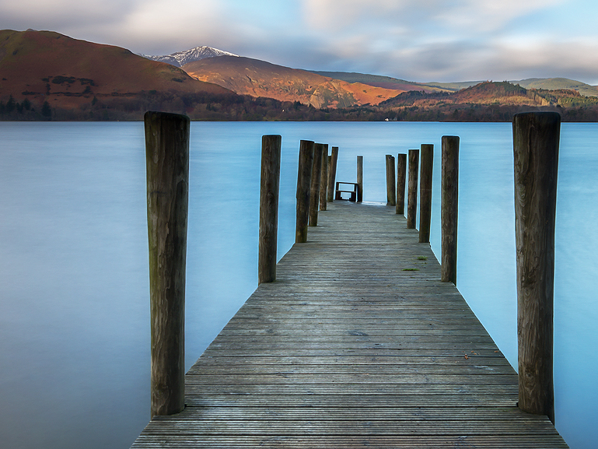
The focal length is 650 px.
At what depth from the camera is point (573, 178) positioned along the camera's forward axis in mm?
33923

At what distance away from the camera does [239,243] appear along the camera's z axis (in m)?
16.0

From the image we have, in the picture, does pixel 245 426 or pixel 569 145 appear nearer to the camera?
pixel 245 426

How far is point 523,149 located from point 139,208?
18.9m

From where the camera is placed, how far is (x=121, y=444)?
556cm

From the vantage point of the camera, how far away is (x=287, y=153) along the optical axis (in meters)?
53.1

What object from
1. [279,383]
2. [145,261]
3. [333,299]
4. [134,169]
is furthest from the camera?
[134,169]

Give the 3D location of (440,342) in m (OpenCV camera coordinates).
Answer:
(1.17, 0.96, 5.26)

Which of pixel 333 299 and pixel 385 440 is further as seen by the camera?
pixel 333 299

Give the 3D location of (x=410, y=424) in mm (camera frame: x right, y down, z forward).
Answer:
(653, 1149, 3740)

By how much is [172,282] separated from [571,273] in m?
10.5

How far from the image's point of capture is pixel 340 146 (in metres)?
65.6

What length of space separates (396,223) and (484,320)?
12.2 feet

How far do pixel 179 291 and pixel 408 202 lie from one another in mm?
8936

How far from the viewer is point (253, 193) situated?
90.1 ft

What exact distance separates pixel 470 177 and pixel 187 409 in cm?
3226

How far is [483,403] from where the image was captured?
3.97 metres

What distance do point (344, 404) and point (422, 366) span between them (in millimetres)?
888

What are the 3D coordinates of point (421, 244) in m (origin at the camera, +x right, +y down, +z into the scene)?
(1.94, 0.32, 10.00)

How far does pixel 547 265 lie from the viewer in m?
3.68

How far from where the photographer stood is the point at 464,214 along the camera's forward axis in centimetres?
2057

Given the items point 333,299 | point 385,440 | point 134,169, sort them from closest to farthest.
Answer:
point 385,440
point 333,299
point 134,169

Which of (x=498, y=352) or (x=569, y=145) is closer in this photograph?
(x=498, y=352)
